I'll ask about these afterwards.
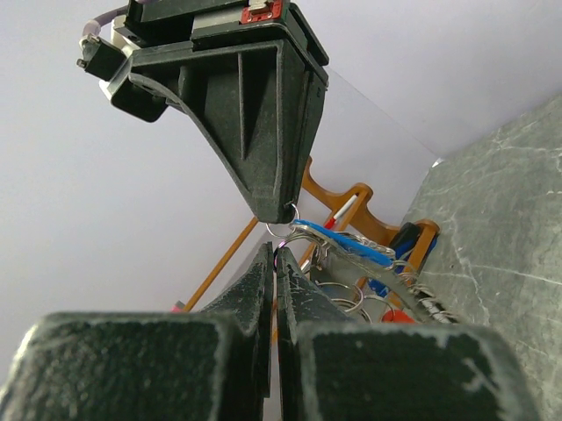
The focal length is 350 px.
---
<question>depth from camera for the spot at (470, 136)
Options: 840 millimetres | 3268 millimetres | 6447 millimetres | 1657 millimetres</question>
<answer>840 millimetres</answer>
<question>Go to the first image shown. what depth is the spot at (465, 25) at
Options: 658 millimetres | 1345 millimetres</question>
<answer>658 millimetres</answer>
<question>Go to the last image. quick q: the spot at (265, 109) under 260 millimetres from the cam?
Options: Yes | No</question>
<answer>Yes</answer>
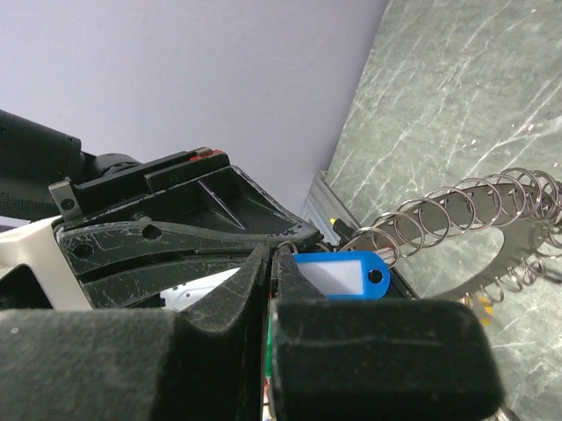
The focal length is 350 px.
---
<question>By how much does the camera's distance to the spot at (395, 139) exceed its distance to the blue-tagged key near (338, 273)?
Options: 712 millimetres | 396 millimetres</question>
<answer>396 millimetres</answer>
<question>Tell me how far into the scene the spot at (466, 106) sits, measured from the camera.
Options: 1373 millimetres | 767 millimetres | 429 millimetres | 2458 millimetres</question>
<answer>429 millimetres</answer>
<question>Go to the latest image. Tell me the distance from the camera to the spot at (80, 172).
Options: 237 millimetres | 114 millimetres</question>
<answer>237 millimetres</answer>
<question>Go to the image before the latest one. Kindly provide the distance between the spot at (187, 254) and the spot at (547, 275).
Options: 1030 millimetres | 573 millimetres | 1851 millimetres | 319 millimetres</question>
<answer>573 millimetres</answer>
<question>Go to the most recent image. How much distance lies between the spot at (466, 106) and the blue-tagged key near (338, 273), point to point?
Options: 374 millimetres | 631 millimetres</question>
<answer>374 millimetres</answer>
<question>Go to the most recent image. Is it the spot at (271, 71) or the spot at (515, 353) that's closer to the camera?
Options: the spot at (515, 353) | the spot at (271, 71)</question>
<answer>the spot at (515, 353)</answer>
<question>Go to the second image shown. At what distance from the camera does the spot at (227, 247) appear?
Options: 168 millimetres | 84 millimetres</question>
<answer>168 millimetres</answer>
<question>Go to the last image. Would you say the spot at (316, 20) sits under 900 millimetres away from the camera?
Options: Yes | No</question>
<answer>Yes</answer>
